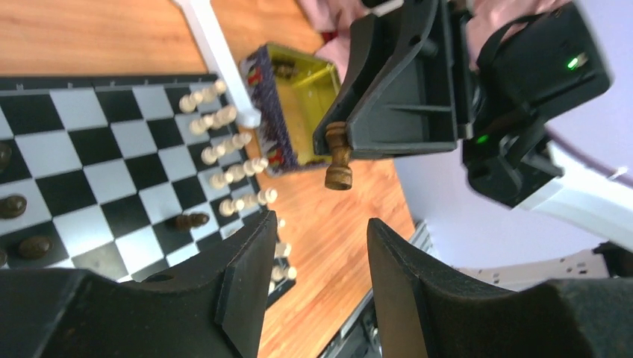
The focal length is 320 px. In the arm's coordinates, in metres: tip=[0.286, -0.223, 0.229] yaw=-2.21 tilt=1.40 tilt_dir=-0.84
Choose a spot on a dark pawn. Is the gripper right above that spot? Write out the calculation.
Dark pawn: pixel (33, 247)
Spot straight below the gripper: (136, 267)
Error right in the picture: about -0.072 m
Error up in the picture: about 0.000 m
Picture right, in the arm's axes = (cos(yaw), sin(yaw)) = (cos(-2.21), sin(-2.21)) = (-0.597, -0.803)
Picture up, in the arm's axes = (-sin(yaw), cos(yaw)) = (0.803, -0.597)
Move = error right * picture right + error up * picture up = -0.072 * (-0.597, -0.803) + 0.000 * (0.803, -0.597) = (0.043, 0.058) m
New position = tip + move = (0.286, -0.223) + (0.043, 0.058) = (0.329, -0.165) m
Distance to move = sqrt(0.043^2 + 0.058^2) = 0.072 m
Lined up (within 0.02 m)? 0.072 >= 0.02, so no
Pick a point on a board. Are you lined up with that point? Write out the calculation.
Board: pixel (108, 171)
Spot straight below the gripper: (136, 267)
Error right in the picture: about -0.043 m
Error up in the picture: about 0.071 m
Picture right, in the arm's axes = (cos(yaw), sin(yaw)) = (cos(-2.21), sin(-2.21)) = (-0.597, -0.803)
Picture up, in the arm's axes = (-sin(yaw), cos(yaw)) = (0.803, -0.597)
Move = error right * picture right + error up * picture up = -0.043 * (-0.597, -0.803) + 0.071 * (0.803, -0.597) = (0.083, -0.008) m
New position = tip + move = (0.286, -0.223) + (0.083, -0.008) = (0.369, -0.231) m
Distance to move = sqrt(0.083^2 + (-0.008)^2) = 0.083 m
Lined up (within 0.02 m)? 0.083 >= 0.02, so no
